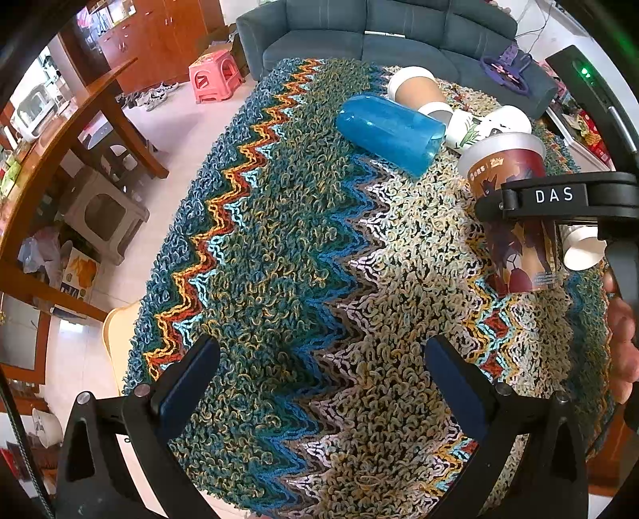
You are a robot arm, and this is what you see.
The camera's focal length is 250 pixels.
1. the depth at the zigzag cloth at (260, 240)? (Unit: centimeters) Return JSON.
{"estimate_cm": 21.0}
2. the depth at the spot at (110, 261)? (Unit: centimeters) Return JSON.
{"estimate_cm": 93.6}
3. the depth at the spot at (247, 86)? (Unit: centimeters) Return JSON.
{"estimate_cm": 142.0}
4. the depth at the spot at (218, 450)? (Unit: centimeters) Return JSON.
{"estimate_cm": 14.4}
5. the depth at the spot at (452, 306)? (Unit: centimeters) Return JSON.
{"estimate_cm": 18.5}
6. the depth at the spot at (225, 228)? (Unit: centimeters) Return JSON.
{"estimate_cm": 21.6}
